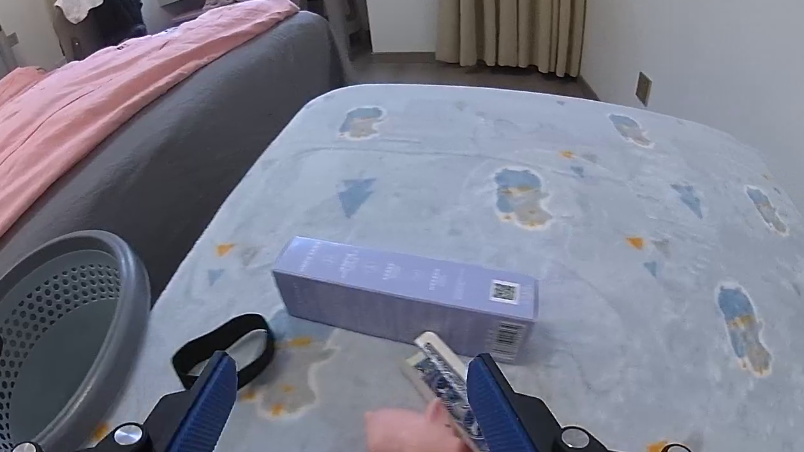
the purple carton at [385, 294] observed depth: 206 mm
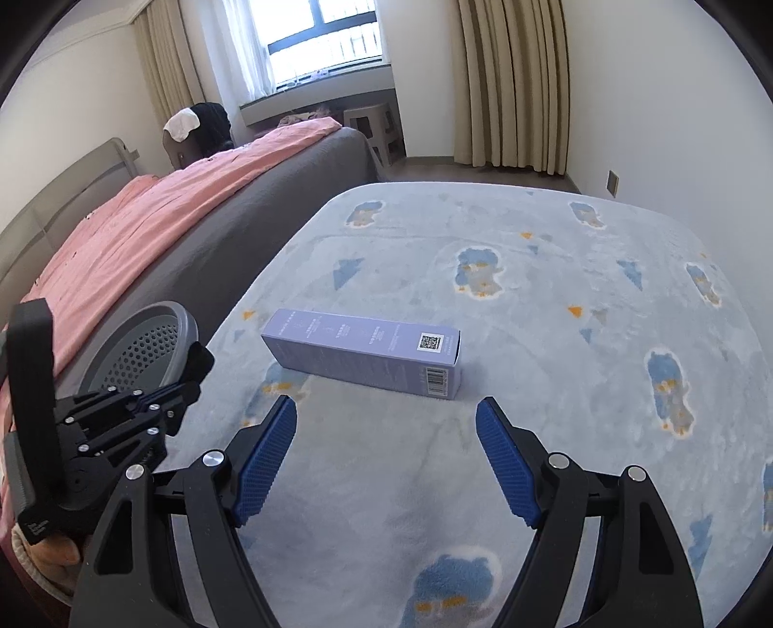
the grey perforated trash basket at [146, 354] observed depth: 370 mm
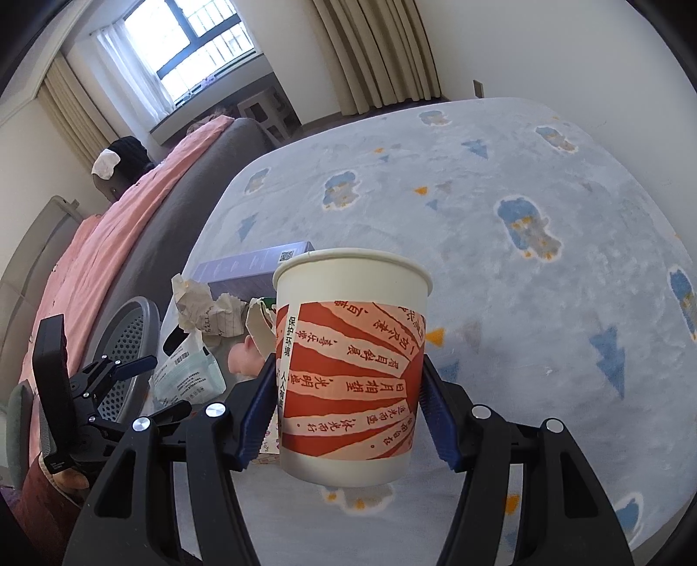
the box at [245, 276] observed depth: 230 mm
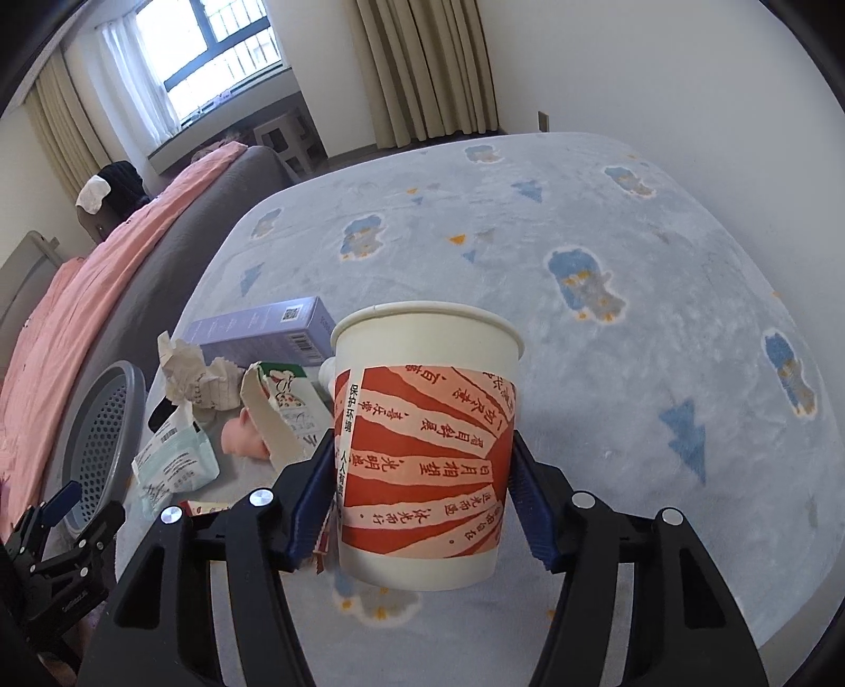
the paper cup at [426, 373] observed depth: 87 mm
